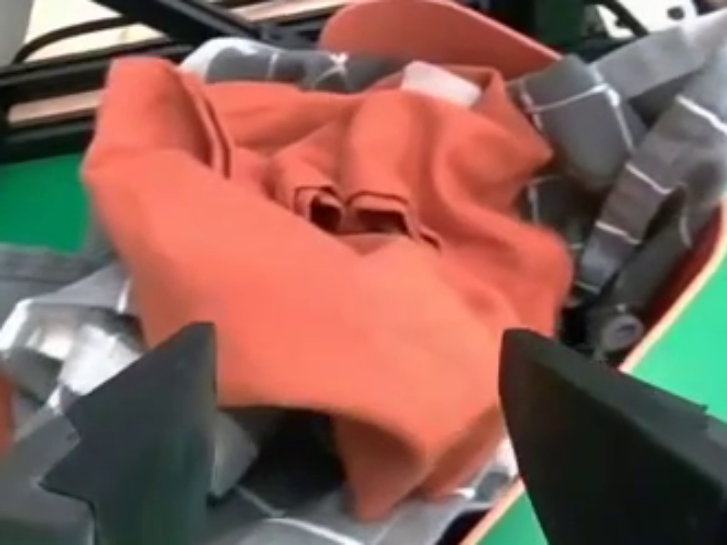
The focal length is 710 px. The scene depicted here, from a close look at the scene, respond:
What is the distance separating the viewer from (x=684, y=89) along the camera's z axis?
9.35 inches

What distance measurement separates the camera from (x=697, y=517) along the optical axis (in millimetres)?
67

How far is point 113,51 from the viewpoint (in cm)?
46.8

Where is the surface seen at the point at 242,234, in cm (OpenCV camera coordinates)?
(-3.4, -1.1, 19.9)

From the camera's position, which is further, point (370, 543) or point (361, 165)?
point (361, 165)

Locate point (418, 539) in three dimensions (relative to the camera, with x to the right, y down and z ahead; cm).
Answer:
(1.3, 6.5, 18.0)

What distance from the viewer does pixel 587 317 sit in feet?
0.865

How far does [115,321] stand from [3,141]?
0.303m

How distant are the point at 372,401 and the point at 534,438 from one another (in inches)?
3.11

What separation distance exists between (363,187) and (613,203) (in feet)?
0.295

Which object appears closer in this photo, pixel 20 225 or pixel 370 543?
pixel 370 543

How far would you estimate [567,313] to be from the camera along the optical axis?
26.6 centimetres

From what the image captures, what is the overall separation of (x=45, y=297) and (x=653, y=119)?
212 millimetres

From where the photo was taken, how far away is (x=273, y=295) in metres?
0.188

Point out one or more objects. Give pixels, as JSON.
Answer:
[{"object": "rust-orange towel", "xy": [330, 251]}]

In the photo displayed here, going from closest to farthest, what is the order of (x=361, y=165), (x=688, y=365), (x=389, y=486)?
(x=389, y=486), (x=361, y=165), (x=688, y=365)

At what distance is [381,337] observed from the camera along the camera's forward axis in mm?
185

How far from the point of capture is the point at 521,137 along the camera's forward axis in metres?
0.266
